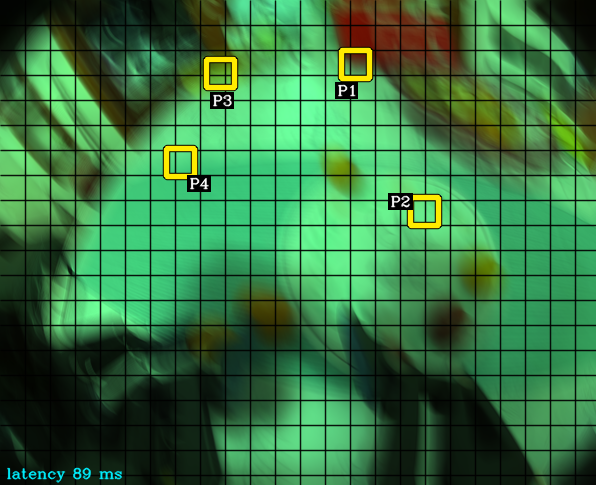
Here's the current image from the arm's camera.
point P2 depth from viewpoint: 0.185 m
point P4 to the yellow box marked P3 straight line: 0.366 m
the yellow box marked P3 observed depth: 0.429 m
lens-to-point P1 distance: 0.345 m
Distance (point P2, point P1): 0.401 m
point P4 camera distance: 0.294 m
